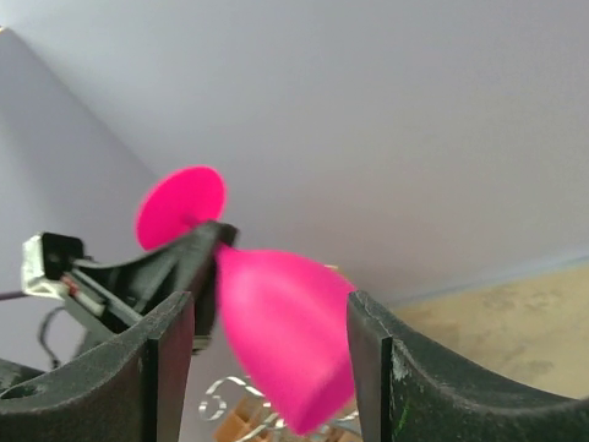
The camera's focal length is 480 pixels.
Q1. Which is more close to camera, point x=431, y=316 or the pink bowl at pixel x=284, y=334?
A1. the pink bowl at pixel x=284, y=334

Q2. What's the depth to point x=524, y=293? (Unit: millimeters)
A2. 795 mm

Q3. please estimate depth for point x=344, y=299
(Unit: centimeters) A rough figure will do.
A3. 26 cm

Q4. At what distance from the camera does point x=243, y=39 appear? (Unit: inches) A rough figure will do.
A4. 30 in

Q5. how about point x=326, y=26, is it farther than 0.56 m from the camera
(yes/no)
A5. yes

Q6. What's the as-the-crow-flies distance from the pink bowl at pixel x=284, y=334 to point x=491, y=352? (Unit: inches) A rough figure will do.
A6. 24 in

